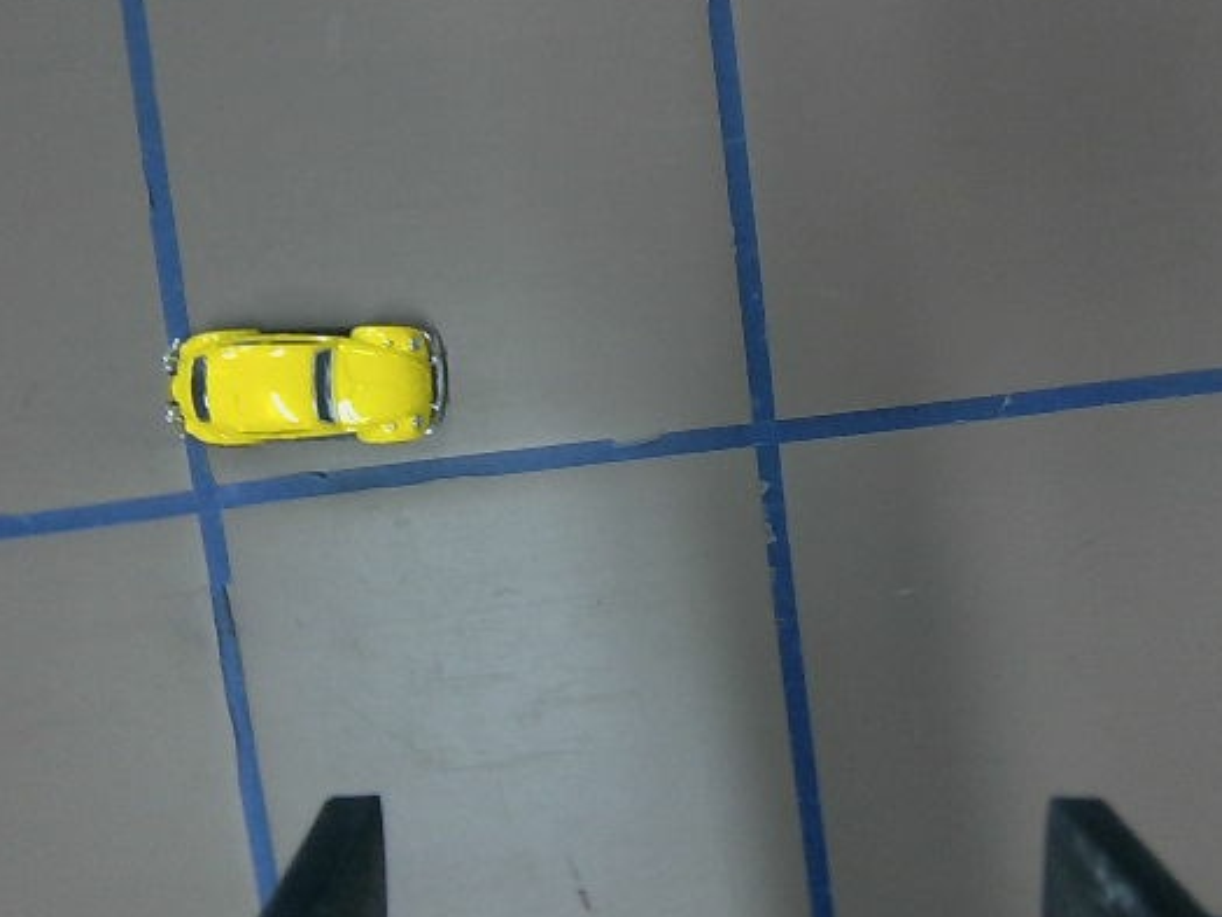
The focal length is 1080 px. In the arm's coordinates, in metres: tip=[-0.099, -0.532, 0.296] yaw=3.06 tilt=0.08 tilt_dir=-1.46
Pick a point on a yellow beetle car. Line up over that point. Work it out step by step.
Yellow beetle car: pixel (246, 386)
Where the gripper would land: (668, 544)
Error right in the image ≈ -0.165 m
Error up in the image ≈ 0.071 m
Image right, in the arm's axes = (cos(yaw), sin(yaw)) = (cos(3.06), sin(3.06)) = (-0.997, 0.082)
Image up, in the arm's axes = (-sin(yaw), cos(yaw)) = (-0.082, -0.997)
Move = error right * image right + error up * image up = -0.165 * (-0.997, 0.082) + 0.071 * (-0.082, -0.997) = (0.159, -0.084) m
New position = tip + move = (-0.099, -0.532) + (0.159, -0.084) = (0.060, -0.616) m
Length of the move = sqrt(0.159^2 + (-0.084)^2) = 0.180 m
Lined up already (within 0.02 m)? 0.180 >= 0.02, so no
